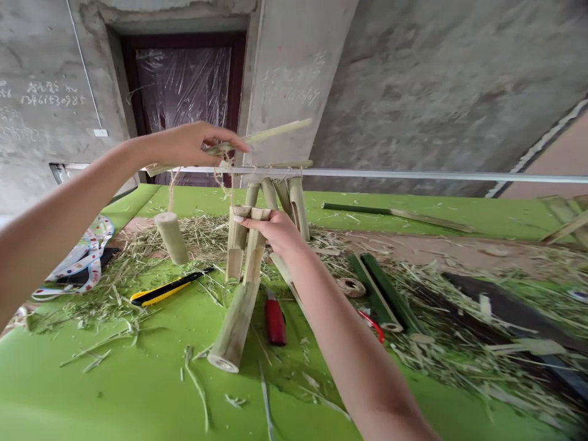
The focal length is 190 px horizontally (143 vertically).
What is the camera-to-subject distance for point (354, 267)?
1.957ft

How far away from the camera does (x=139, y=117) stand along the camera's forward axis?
1405mm

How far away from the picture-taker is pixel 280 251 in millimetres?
310

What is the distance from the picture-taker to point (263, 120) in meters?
1.50

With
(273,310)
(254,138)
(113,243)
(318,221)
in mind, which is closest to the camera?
(254,138)

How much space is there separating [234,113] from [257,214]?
181.1 cm

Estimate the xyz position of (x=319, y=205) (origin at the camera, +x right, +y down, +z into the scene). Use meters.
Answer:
(0.115, -0.104, 1.142)

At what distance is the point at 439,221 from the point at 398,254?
514 millimetres

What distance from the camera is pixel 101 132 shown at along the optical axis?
122.2 centimetres

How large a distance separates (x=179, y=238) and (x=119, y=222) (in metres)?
0.51

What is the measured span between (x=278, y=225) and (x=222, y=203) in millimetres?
770

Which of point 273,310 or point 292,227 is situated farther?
point 273,310

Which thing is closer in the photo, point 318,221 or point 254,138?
point 254,138

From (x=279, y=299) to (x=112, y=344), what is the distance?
31.2 centimetres

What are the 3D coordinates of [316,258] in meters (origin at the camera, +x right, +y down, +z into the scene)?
(0.026, 0.067, 0.297)

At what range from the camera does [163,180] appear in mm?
1799

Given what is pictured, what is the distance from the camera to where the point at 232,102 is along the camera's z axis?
159.1cm

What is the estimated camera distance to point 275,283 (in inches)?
18.32

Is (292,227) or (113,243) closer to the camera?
(292,227)

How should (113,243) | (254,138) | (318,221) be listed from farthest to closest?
(318,221), (113,243), (254,138)

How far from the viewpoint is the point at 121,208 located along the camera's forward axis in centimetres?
66.9

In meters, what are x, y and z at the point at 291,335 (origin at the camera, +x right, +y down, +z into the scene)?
(-0.005, 0.252, 0.352)

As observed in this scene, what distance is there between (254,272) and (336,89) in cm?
213.3
